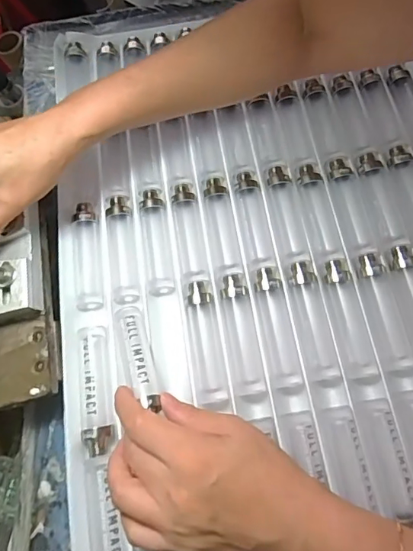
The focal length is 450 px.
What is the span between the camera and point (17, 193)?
0.965 feet

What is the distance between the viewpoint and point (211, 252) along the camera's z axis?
36.4cm

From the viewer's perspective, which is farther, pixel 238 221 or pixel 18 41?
pixel 18 41

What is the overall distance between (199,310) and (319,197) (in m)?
0.134

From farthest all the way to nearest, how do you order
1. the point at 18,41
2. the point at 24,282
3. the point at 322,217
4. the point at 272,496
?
the point at 18,41, the point at 322,217, the point at 24,282, the point at 272,496

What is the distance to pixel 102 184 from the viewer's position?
383 mm

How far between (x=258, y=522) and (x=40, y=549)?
0.550 ft

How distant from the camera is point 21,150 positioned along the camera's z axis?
0.283 metres

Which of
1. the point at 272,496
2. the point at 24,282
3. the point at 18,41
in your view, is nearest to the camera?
the point at 272,496

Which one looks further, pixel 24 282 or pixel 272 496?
pixel 24 282

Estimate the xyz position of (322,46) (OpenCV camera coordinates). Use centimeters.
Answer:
(8.5, -16.8, 29.5)

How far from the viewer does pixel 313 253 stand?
1.172 ft

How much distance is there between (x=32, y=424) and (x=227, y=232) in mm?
207

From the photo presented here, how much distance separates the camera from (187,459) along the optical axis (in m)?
0.284

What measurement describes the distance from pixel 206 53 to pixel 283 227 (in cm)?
15.0

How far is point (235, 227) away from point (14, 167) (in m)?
0.172

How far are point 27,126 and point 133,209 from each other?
11.6 centimetres

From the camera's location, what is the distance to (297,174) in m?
0.375

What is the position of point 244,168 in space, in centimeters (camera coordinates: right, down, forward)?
(3.3, -9.6, 37.3)

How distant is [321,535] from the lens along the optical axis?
0.279 m

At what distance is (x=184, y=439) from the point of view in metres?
0.289

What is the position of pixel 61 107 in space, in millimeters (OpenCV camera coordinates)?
(-99, -117, 291)
